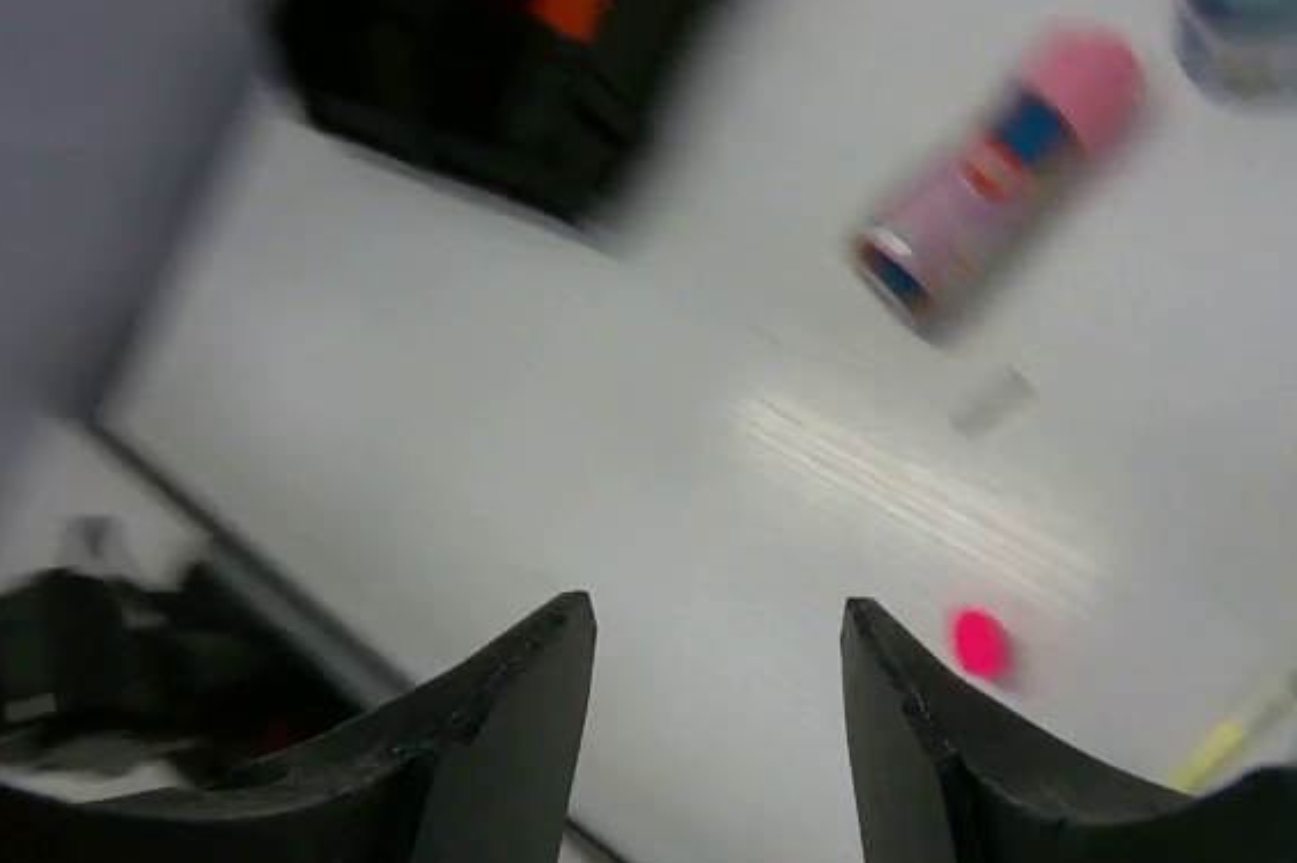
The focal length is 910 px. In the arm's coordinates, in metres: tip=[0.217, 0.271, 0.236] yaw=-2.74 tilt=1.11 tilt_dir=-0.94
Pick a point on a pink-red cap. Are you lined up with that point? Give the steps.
Pink-red cap: at (1082, 72)
Spot straight below the gripper: (974, 649)
Offset right in the image ≈ 0.056 m
Offset up in the image ≈ 0.210 m
Image right, in the arm's axes = (cos(yaw), sin(yaw)) = (cos(-2.74), sin(-2.74)) = (-0.920, -0.391)
Image up, in the arm's axes = (-sin(yaw), cos(yaw)) = (0.391, -0.920)
Move = offset right * image right + offset up * image up = 0.056 * (-0.920, -0.391) + 0.210 * (0.391, -0.920) = (0.031, -0.215) m
Goal = tip + move = (0.217, 0.271) + (0.031, -0.215) = (0.248, 0.056) m
Length of the move = sqrt(0.031^2 + (-0.215)^2) = 0.217 m
Lined up (within 0.02 m)? 0.217 >= 0.02, so no
